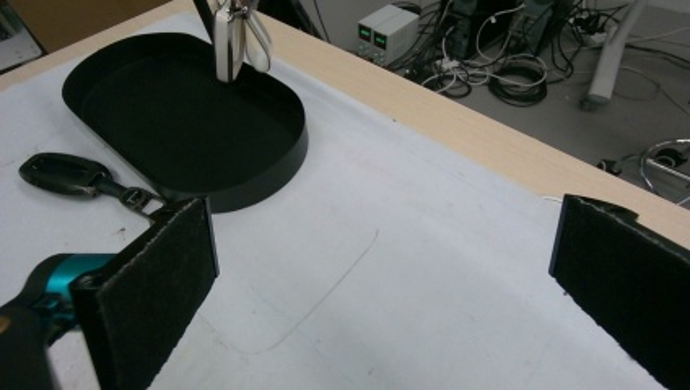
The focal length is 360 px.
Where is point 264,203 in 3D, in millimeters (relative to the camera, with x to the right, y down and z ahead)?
(-67, 8, 297)

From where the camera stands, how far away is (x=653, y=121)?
120.5cm

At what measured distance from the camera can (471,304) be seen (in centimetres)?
23.7

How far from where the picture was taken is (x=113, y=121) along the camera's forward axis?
370mm

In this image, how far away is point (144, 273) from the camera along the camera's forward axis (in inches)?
2.44

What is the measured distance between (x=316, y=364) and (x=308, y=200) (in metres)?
0.13

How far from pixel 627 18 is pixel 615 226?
1.78 metres

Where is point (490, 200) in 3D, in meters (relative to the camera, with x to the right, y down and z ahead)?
(0.118, 0.005, 0.286)

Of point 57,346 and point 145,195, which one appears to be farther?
point 145,195

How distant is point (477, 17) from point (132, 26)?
1231mm

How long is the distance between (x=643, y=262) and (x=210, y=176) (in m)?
0.31

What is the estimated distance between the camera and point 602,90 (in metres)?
1.21

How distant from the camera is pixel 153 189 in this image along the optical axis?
30.1 centimetres

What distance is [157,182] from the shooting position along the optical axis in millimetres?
280

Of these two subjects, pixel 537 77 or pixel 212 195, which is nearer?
pixel 212 195

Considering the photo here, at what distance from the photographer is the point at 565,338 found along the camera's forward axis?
0.726 ft

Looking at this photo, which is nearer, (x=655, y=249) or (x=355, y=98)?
(x=655, y=249)

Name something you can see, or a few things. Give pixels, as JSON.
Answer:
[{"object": "black tray", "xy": [269, 163]}]
